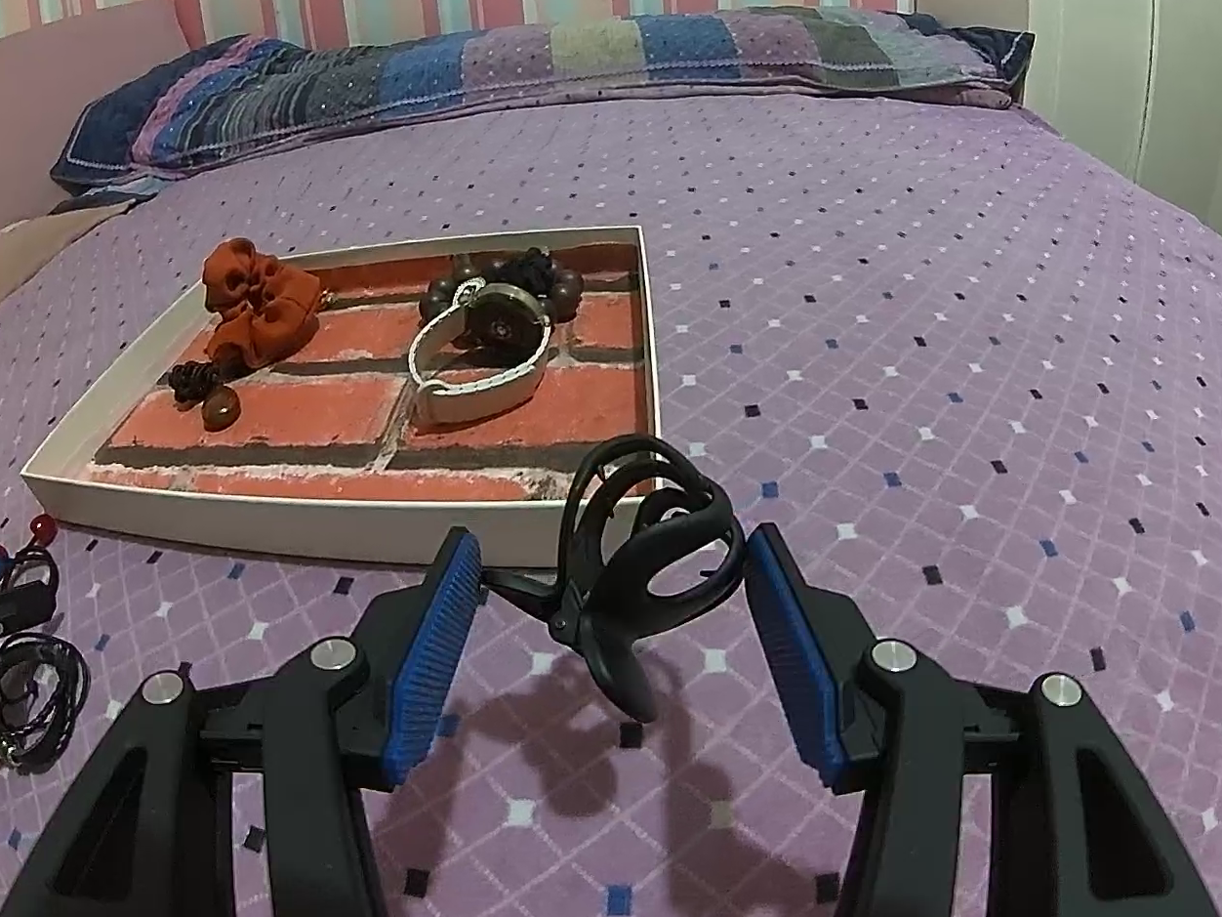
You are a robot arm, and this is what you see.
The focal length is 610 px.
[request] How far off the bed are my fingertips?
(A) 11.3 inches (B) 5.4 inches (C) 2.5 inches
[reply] (C)
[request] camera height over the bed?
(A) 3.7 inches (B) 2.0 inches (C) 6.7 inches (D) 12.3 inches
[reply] (C)
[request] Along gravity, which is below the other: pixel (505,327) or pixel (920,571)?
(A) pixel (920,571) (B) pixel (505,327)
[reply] (A)
